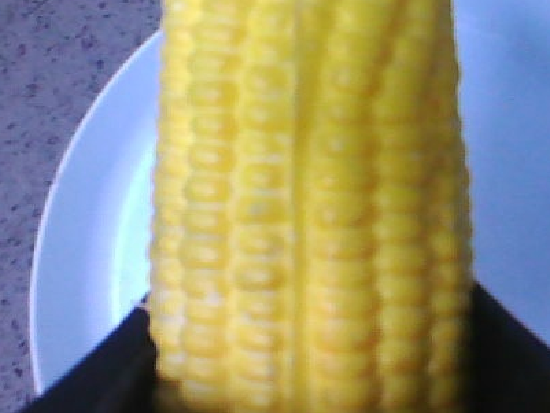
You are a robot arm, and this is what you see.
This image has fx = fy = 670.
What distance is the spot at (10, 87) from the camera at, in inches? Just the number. 9.3
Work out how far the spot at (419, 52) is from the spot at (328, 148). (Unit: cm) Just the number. 1.8
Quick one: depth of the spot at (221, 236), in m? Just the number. 0.081
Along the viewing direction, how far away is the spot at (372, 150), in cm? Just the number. 8.0
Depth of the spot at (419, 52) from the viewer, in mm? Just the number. 84
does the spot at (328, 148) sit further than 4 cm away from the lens Yes
